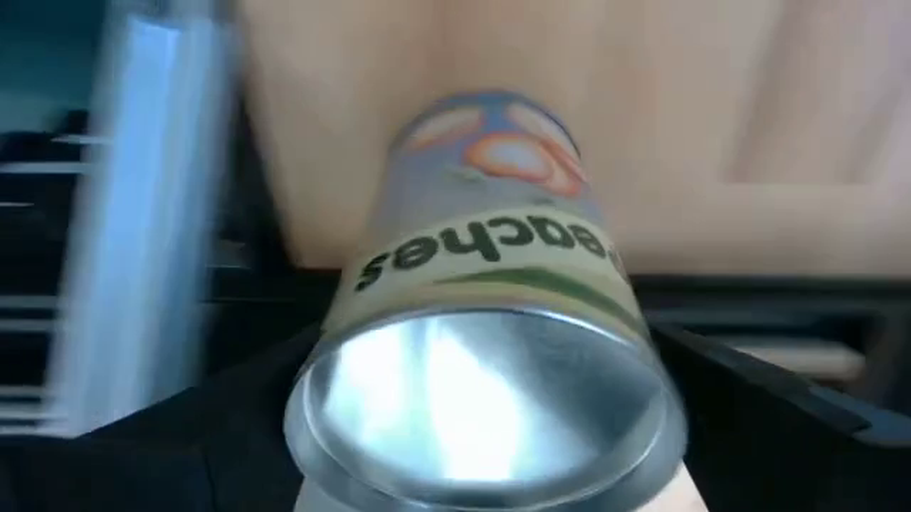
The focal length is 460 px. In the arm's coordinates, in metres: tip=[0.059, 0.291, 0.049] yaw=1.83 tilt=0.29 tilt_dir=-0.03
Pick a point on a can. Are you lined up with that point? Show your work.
Can: pixel (486, 400)
Spot straight below the gripper: (499, 335)
Gap right in the image ~ -0.002 m
Gap up in the image ~ 0.008 m, ignoring height (the point only appears below the landing spot because of the viewpoint)
Image right, in the arm's axes = (cos(yaw), sin(yaw)) = (cos(1.83), sin(1.83)) = (-0.256, 0.967)
Image up, in the arm's axes = (-sin(yaw), cos(yaw)) = (-0.967, -0.256)
Move = gap right * image right + gap up * image up = -0.002 * (-0.256, 0.967) + 0.008 * (-0.967, -0.256) = (-0.007, -0.004) m
Goal = tip + move = (0.059, 0.291) + (-0.007, -0.004) = (0.052, 0.287) m
Length of the move = sqrt((-0.007)**2 + (-0.004)**2) = 0.008 m
Lined up (within 0.02 m)? 0.008 < 0.02, so yes
